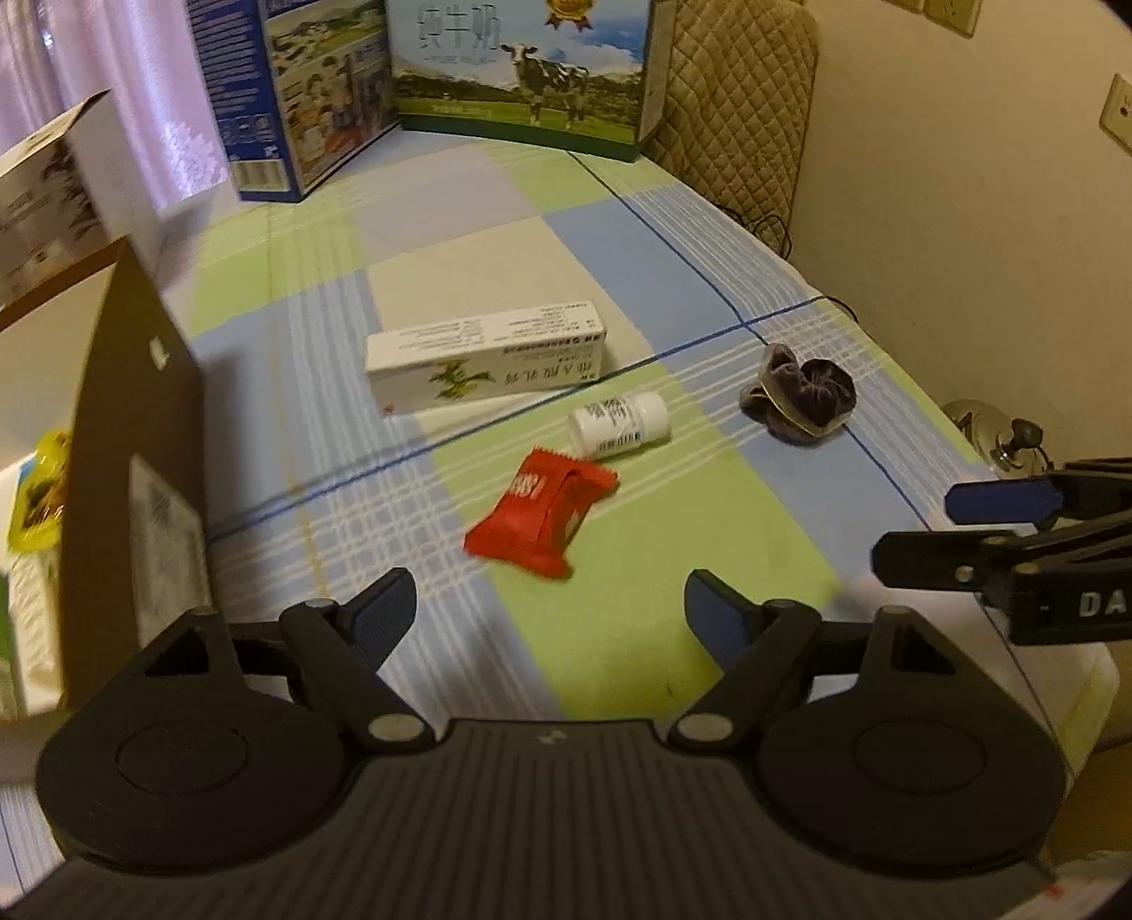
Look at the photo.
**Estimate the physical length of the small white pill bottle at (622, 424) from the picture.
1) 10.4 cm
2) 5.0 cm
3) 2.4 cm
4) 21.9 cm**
2

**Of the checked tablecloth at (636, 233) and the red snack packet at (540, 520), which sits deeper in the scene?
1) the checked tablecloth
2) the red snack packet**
1

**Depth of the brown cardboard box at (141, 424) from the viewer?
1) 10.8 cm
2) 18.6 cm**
2

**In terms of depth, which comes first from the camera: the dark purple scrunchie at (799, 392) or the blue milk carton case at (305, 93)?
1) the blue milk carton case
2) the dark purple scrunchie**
2

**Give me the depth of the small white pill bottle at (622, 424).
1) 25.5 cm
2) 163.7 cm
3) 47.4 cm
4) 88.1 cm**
1

